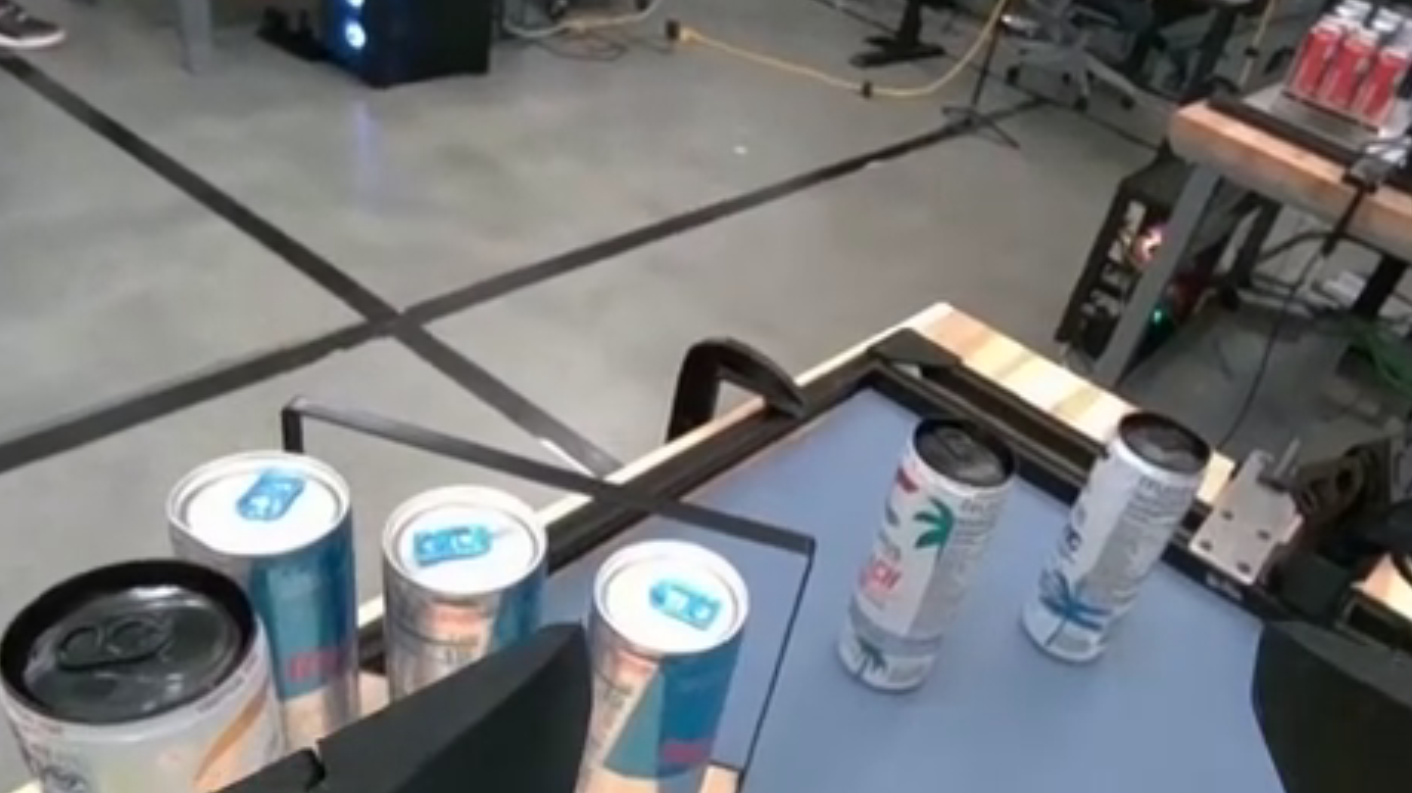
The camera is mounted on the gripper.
Q: Once the photo is flipped top to bottom, which side of the frame holds the white can located at (1134, 503), left or right?
A: Right
Q: From the camera's view, which side of the blue-topped can located at (672, 595) should I push, right or left, to slide it toward the white can located at (1134, 503)?
A: Left
